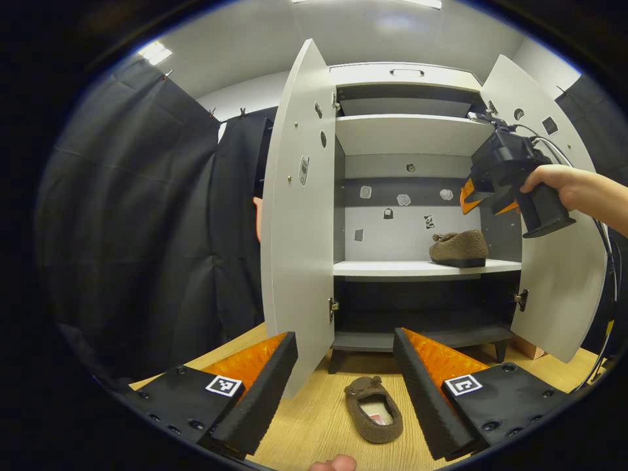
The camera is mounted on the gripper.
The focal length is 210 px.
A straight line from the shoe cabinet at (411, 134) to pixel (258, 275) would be 39 in long.
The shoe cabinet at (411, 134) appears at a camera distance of 22 in.
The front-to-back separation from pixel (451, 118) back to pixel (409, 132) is 5 in.
